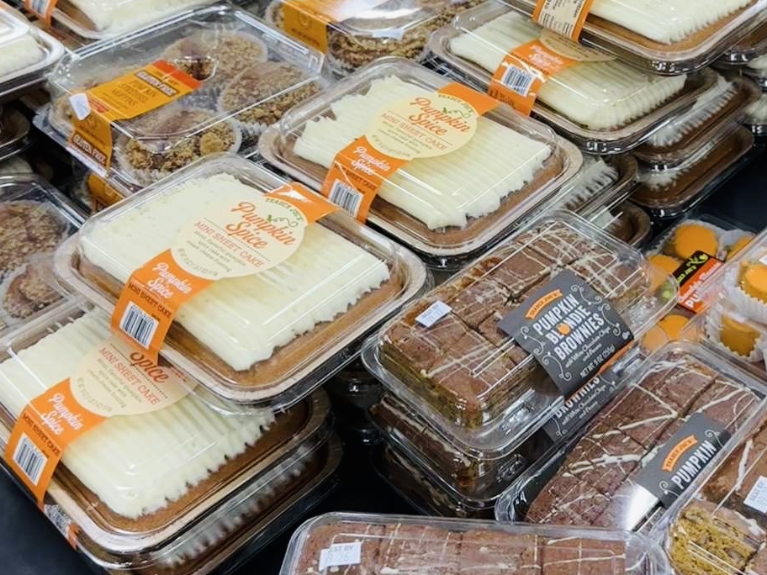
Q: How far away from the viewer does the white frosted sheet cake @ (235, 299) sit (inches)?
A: 29.0
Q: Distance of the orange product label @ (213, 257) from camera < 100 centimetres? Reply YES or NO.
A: YES.
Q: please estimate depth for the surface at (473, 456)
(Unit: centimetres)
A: 70.9
